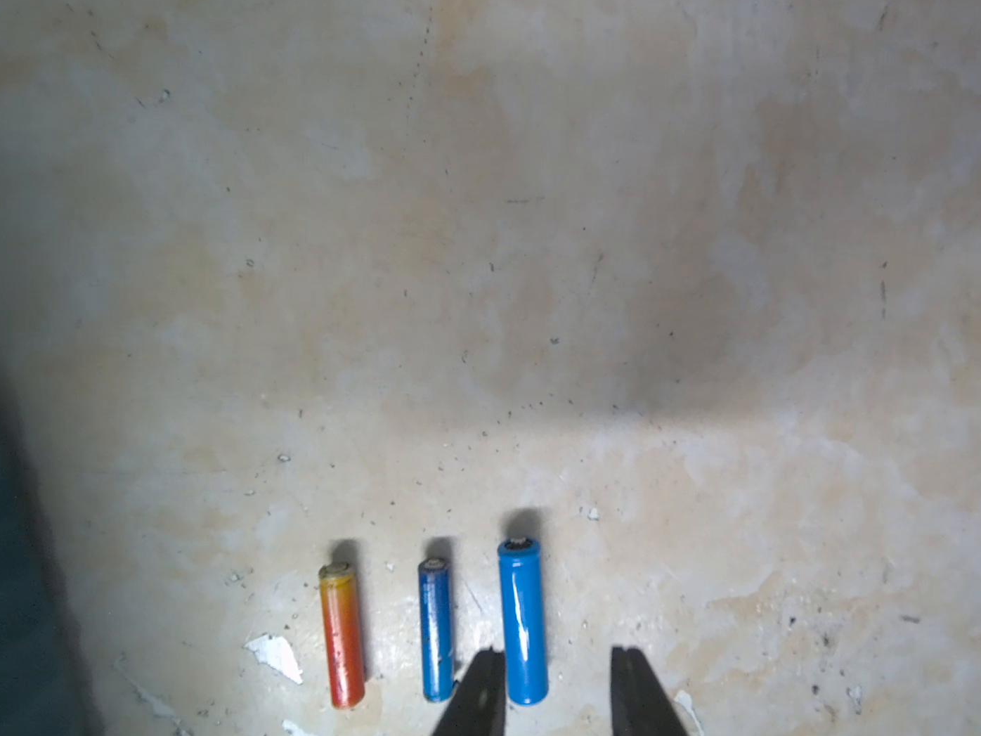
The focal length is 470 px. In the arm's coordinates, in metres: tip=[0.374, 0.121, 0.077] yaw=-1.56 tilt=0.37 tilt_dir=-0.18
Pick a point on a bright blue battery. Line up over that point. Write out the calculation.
Bright blue battery: pixel (521, 573)
Spot straight below the gripper: (526, 567)
Gap right in the image ≈ -0.002 m
Gap up in the image ≈ -0.002 m
Image right, in the arm's axes = (cos(yaw), sin(yaw)) = (cos(-1.56), sin(-1.56)) = (0.011, -1.000)
Image up, in the arm's axes = (-sin(yaw), cos(yaw)) = (1.000, 0.011)
Move = gap right × image right + gap up × image up = -0.002 × (0.011, -1.000) + (-0.002) × (1.000, 0.011) = (-0.002, 0.002) m
New position = tip + move = (0.374, 0.121) + (-0.002, 0.002) = (0.372, 0.123) m
Length of the move = √((-0.002)² + 0.002²) = 0.003 m
Already lined up (within 0.02 m)? 0.003 < 0.02, so yes
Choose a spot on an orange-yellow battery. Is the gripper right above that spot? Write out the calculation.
Orange-yellow battery: pixel (339, 573)
Spot straight below the gripper: (526, 567)
Gap right in the image ≈ -0.059 m
Gap up in the image ≈ -0.002 m
Image right, in the arm's axes = (cos(yaw), sin(yaw)) = (cos(-1.56), sin(-1.56)) = (0.011, -1.000)
Image up, in the arm's axes = (-sin(yaw), cos(yaw)) = (1.000, 0.011)
Move = gap right × image right + gap up × image up = -0.059 × (0.011, -1.000) + (-0.002) × (1.000, 0.011) = (-0.003, 0.059) m
New position = tip + move = (0.374, 0.121) + (-0.003, 0.059) = (0.371, 0.180) m
Length of the move = √((-0.003)² + 0.059²) = 0.059 m
Lined up (within 0.02 m)? 0.059 ≥ 0.02, so no
